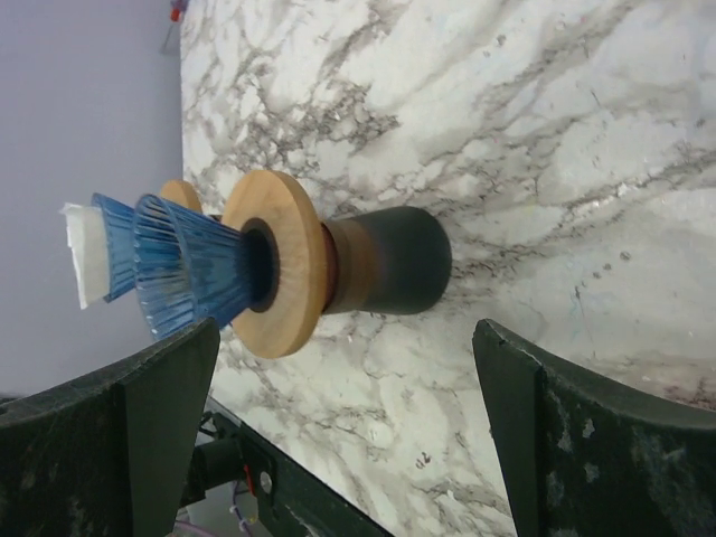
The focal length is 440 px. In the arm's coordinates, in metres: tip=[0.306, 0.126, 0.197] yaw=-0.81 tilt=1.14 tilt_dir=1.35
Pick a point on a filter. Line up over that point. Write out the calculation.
Filter: pixel (192, 262)
Where the gripper would land: (584, 297)
Offset right in the image: about -0.095 m
Offset up in the image: about 0.025 m
Image right, in the arm's axes = (cos(yaw), sin(yaw)) = (cos(-0.81), sin(-0.81)) = (0.689, -0.724)
Image up, in the arm's axes = (-sin(yaw), cos(yaw)) = (0.724, 0.689)
Move = offset right * image right + offset up * image up = -0.095 * (0.689, -0.724) + 0.025 * (0.724, 0.689) = (-0.047, 0.086) m
New position = tip + move = (0.306, 0.126) + (-0.047, 0.086) = (0.259, 0.212) m
Distance to move = sqrt((-0.047)^2 + 0.086^2) = 0.098 m
Already lined up (within 0.02 m)? 0.098 >= 0.02, so no
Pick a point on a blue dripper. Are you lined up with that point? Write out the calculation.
Blue dripper: pixel (118, 217)
Where the gripper would land: (584, 297)
Offset right in the image: about -0.282 m
Offset up in the image: about 0.064 m
Image right, in the arm's axes = (cos(yaw), sin(yaw)) = (cos(-0.81), sin(-0.81)) = (0.689, -0.724)
Image up, in the arm's axes = (-sin(yaw), cos(yaw)) = (0.724, 0.689)
Move = offset right * image right + offset up * image up = -0.282 * (0.689, -0.724) + 0.064 * (0.724, 0.689) = (-0.148, 0.248) m
New position = tip + move = (0.306, 0.126) + (-0.148, 0.248) = (0.158, 0.374) m
Distance to move = sqrt((-0.148)^2 + 0.248^2) = 0.289 m
Lined up (within 0.02 m)? 0.289 >= 0.02, so no
